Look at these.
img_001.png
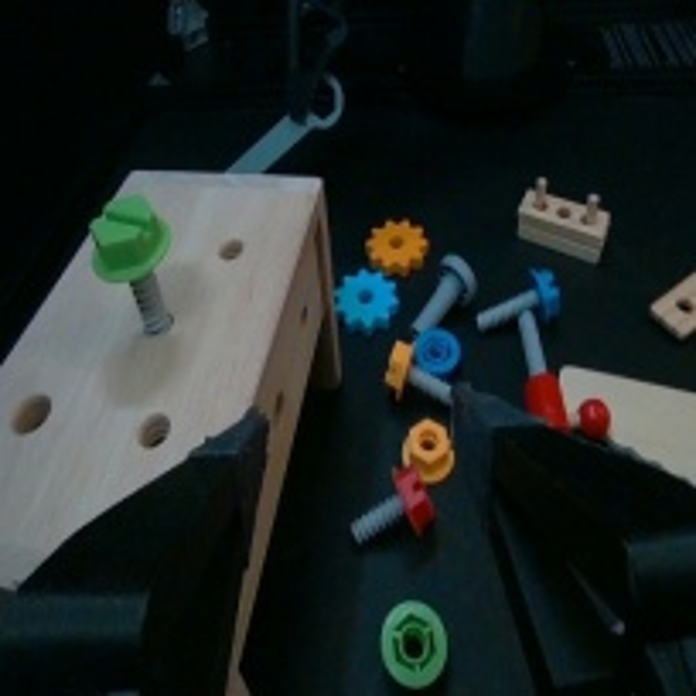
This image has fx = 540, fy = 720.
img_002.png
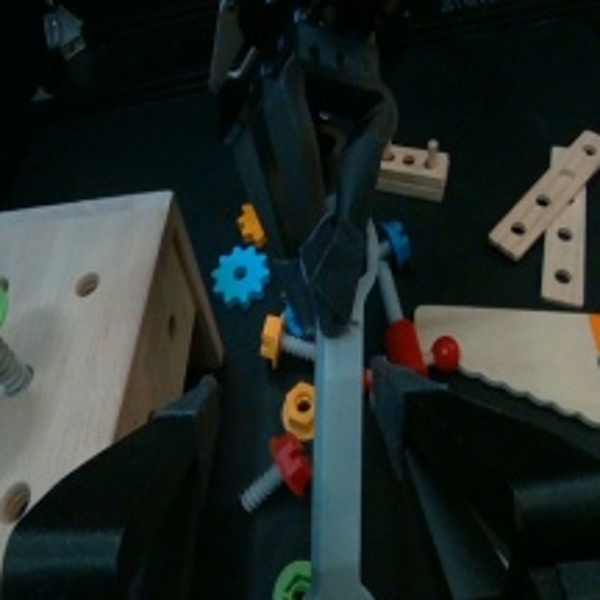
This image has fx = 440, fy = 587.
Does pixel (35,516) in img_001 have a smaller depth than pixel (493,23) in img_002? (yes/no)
Yes.
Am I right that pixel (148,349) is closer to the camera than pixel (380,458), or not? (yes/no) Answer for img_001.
Yes.
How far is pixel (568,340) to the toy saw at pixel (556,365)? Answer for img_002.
1.9 centimeters.
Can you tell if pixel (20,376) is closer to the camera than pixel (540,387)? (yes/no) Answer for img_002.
Yes.
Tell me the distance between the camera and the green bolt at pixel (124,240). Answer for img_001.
20.1 centimeters.
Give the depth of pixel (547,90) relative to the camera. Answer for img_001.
56.7 centimeters.
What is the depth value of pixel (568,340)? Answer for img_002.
30.7 centimeters.
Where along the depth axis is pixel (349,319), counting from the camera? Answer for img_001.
39.3 centimeters.
